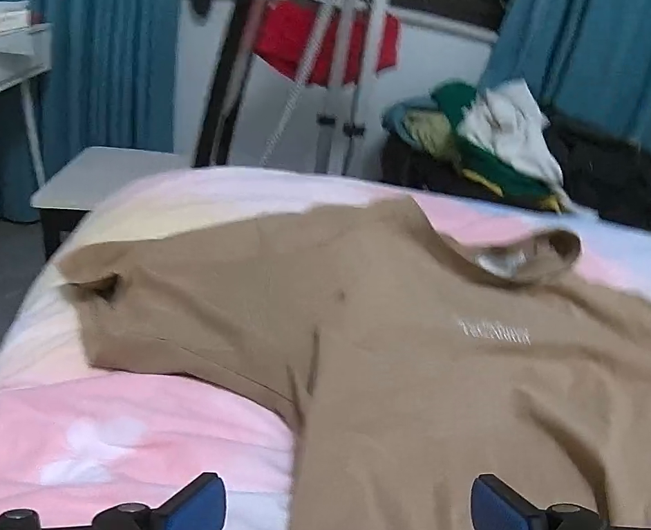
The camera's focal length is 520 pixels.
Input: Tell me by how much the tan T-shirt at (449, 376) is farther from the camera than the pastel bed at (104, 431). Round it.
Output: 10 centimetres
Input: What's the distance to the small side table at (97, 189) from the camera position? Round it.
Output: 121 centimetres
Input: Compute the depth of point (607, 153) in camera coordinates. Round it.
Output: 134 centimetres
